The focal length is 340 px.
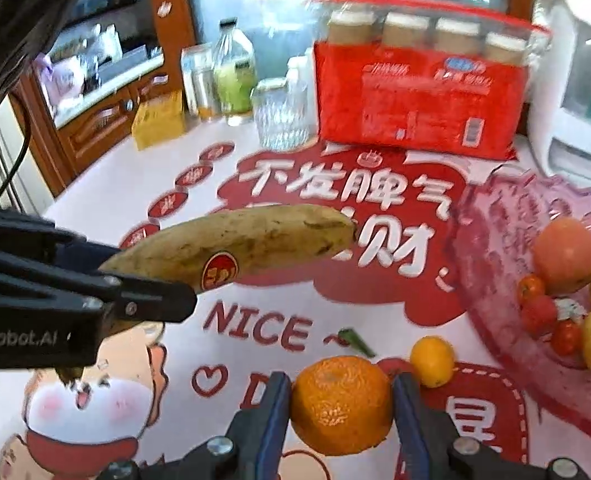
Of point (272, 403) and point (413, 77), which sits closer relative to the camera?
point (272, 403)

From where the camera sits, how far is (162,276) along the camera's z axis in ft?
0.470

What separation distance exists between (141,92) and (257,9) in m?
1.223

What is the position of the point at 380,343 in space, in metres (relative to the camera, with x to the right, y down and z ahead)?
(0.065, 0.079, 0.246)

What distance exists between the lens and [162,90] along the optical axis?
1.648 m

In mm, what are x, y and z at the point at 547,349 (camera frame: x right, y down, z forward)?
(204, 82, 210)

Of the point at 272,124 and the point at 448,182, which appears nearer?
the point at 448,182

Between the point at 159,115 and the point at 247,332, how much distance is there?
1.664 feet

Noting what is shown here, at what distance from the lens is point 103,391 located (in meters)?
0.242

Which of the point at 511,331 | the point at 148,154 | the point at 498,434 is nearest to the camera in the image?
the point at 498,434

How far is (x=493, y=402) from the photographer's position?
0.193 metres

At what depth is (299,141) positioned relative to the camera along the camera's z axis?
1.641ft

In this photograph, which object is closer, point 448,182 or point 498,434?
point 498,434

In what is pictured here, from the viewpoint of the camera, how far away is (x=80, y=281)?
9.5 cm

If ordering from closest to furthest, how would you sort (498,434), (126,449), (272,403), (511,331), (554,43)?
1. (272,403)
2. (498,434)
3. (126,449)
4. (511,331)
5. (554,43)

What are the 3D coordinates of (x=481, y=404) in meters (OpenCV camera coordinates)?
(0.131, 0.114, 0.195)

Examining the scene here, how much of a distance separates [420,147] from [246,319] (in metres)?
0.336

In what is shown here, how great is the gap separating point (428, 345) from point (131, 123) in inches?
67.46

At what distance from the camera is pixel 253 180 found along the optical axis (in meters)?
0.441

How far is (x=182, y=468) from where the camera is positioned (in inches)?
2.54

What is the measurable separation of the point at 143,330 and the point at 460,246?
278 millimetres

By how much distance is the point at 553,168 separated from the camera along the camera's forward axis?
38.1cm

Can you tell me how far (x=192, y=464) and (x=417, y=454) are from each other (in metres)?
0.058
